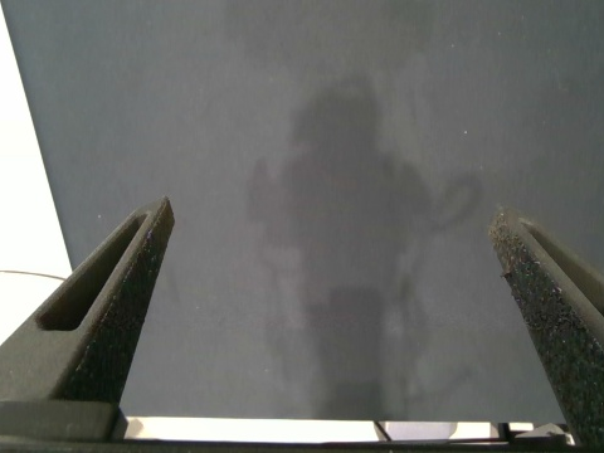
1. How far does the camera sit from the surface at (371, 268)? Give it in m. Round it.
~0.32 meters
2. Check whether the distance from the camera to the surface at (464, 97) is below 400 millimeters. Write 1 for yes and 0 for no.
1
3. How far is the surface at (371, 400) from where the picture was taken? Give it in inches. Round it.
~14 inches
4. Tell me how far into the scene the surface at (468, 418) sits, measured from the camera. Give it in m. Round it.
~0.36 meters
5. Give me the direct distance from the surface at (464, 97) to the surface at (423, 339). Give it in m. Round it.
~0.19 meters
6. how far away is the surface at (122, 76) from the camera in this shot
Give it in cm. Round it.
~29 centimeters
